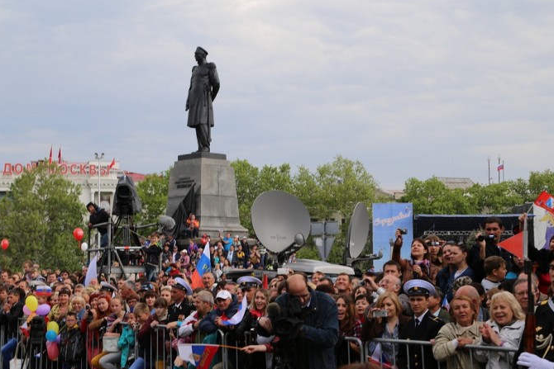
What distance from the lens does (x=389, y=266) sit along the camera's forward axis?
9872 mm

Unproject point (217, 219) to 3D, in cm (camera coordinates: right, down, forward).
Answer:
(-184, 106, 2715)

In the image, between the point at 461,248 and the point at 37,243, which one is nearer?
the point at 461,248

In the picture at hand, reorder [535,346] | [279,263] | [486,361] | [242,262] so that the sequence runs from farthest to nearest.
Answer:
[242,262]
[279,263]
[486,361]
[535,346]

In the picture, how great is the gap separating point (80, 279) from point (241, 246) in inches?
246

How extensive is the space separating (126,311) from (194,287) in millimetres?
2325

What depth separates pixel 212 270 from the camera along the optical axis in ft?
72.1

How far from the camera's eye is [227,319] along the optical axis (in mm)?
8767

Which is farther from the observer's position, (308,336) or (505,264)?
(505,264)

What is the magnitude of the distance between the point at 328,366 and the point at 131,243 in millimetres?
14901

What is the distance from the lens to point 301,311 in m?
7.42

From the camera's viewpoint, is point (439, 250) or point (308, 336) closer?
point (308, 336)

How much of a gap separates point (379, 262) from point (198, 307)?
31.6 m

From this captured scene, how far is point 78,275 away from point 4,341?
8955mm

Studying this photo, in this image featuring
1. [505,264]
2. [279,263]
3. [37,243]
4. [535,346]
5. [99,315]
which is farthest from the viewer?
[37,243]

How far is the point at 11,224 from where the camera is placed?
242 ft

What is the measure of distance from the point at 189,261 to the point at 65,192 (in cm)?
5655

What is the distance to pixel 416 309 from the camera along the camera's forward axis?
750cm

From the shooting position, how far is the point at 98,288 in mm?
13985

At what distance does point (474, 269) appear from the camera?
9.65 meters

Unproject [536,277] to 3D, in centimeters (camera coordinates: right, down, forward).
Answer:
(202, 73, 693)

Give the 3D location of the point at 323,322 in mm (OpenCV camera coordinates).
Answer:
(391, 1157, 7433)

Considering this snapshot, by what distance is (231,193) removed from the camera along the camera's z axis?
27846mm
